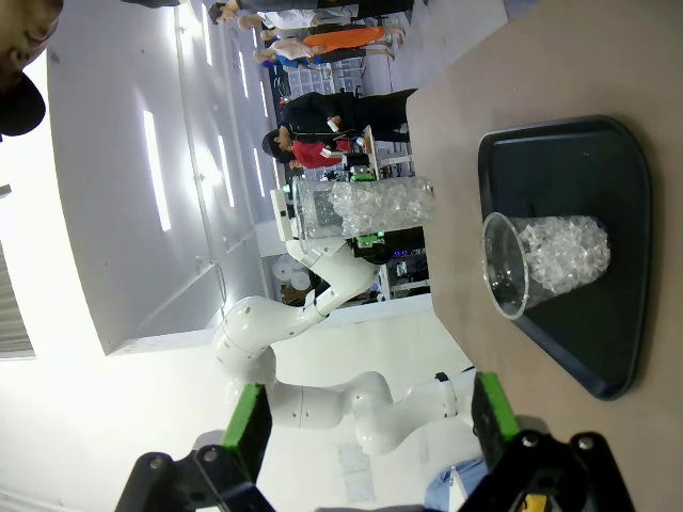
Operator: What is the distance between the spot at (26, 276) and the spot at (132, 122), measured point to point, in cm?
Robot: 153.4 cm
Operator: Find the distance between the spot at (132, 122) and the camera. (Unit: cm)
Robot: 266.7 cm
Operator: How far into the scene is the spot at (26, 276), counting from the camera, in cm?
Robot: 184.3 cm
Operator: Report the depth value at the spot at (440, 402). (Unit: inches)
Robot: 34.5 in
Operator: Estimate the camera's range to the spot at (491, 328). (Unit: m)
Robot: 0.630 m
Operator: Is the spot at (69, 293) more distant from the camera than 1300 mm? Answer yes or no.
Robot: yes
